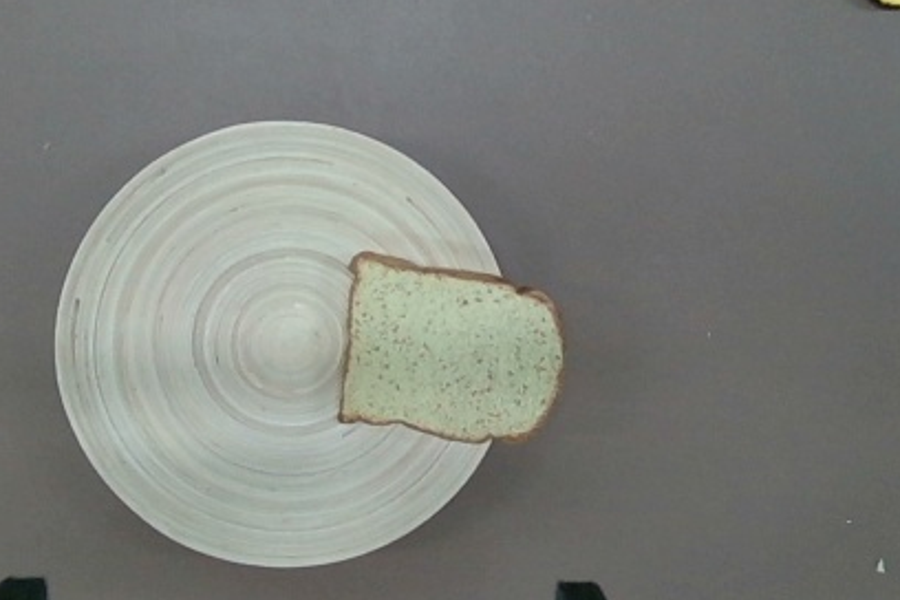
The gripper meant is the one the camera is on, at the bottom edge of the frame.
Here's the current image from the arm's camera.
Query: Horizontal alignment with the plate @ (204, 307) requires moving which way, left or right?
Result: left
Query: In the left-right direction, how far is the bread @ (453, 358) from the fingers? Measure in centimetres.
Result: right 7.0
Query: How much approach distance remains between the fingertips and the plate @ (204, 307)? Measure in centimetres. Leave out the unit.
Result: 41.5
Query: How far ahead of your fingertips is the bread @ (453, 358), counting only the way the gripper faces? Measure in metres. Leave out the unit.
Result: 0.385
